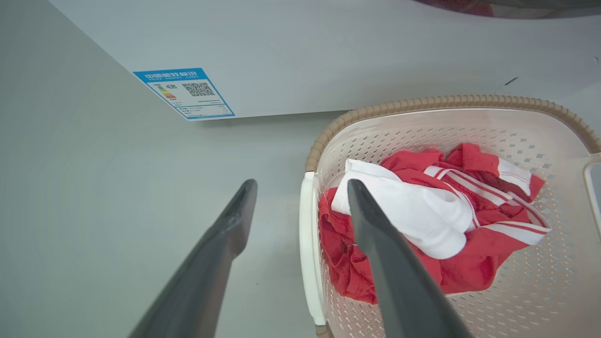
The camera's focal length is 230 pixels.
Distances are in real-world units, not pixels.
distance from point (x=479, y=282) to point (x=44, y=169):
645 mm
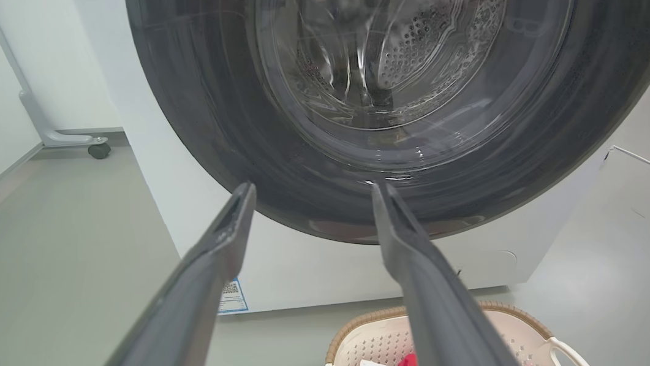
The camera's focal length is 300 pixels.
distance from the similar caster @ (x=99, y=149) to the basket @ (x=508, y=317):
1194 mm
